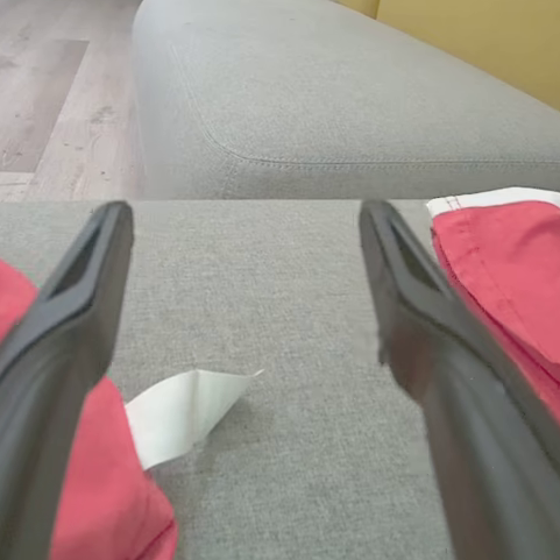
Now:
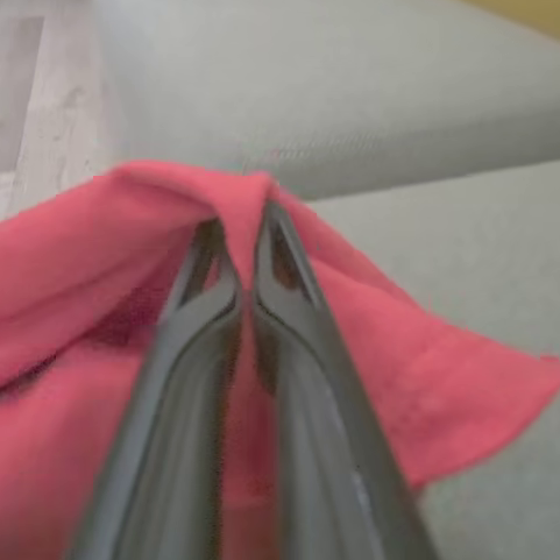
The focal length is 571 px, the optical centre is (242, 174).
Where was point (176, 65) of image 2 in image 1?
[189, 83]
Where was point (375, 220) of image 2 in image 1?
[321, 210]
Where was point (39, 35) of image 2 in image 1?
[80, 57]
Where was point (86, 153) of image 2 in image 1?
[103, 165]
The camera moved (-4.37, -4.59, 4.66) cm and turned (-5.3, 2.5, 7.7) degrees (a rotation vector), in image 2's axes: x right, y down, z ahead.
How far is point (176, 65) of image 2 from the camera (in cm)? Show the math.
Same point in image 1: (189, 83)
Lens distortion: small
Without the rotation = (189, 83) rotated by (5.3, -2.5, -7.7) degrees = (147, 37)
Disparity in x = 147 - 176 = -29 px
Pixels from centre = 147 - 242 = -95 px
Depth = (focal length × move right - pixels from centre × move ahead) / disparity = (571 × (-4.37) - (-95) × 4.66) / (-29) = (-2495.27 - (-442.7)) / (-29) = -2052.57 / (-29) = 70.8 cm
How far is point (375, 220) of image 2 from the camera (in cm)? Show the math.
Same point in image 1: (321, 210)
Lens distortion: small
Without the rotation = (321, 210) rotated by (5.3, -2.5, -7.7) degrees = (296, 148)
Disparity in x = 296 - 375 = -79 px
Pixels from centre = 296 - 242 = 54 px
Depth = (focal length × move right - pixels from centre × move ahead) / disparity = (571 × (-4.37) - 54 × 4.66) / (-79) = (-2495.27 - 251.64) / (-79) = -2746.91 / (-79) = 34.8 cm
